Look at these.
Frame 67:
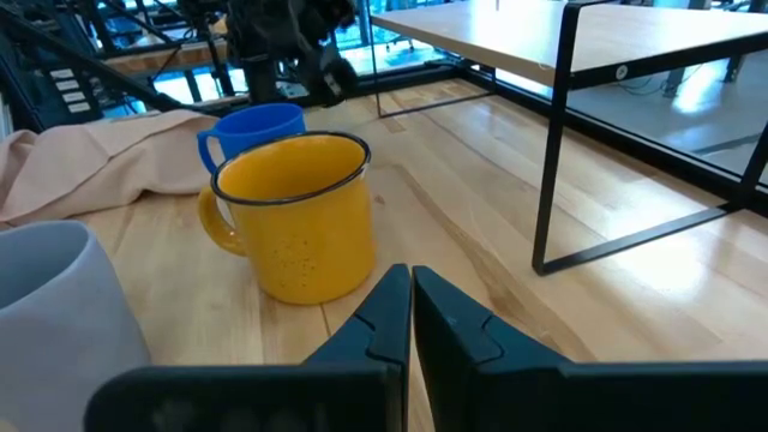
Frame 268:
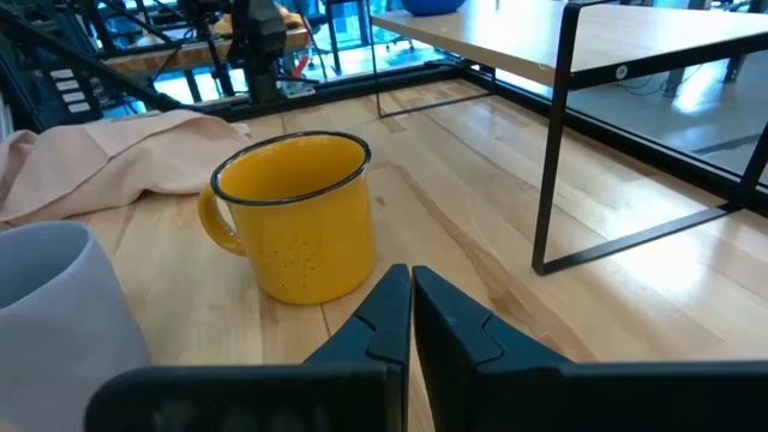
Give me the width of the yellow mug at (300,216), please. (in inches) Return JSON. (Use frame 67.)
{"value_in": 3.9}
